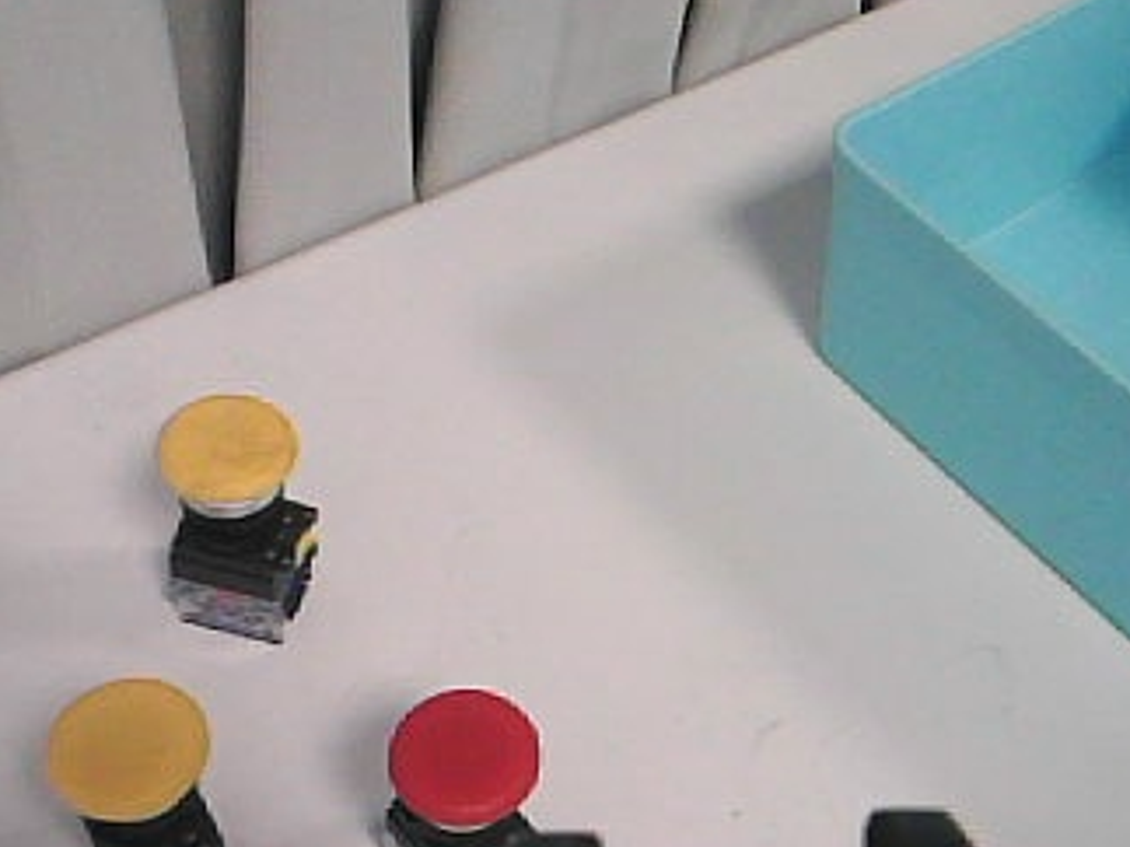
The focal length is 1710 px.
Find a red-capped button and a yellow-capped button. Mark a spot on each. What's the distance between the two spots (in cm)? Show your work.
Red-capped button: pixel (463, 747), depth ≈ 43.8 cm
Yellow-capped button: pixel (127, 747), depth ≈ 42.5 cm
Difference across the image ≈ 8.0 cm
Depth difference = 43.8 − 42.5 = 1.3 cm
Total distance = √(difference across the image² + depth difference²) = √(8.0² + 1.3²) = 8.1 cm
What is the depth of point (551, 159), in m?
0.68
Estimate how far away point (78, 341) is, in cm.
59.3
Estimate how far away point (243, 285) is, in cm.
61.9
